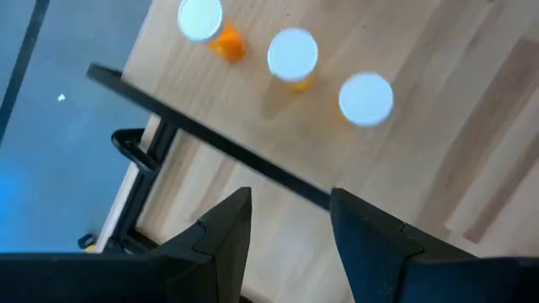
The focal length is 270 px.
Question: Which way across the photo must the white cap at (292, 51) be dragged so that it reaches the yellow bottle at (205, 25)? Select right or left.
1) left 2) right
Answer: 1

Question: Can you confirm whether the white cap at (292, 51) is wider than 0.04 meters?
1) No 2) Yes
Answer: 1

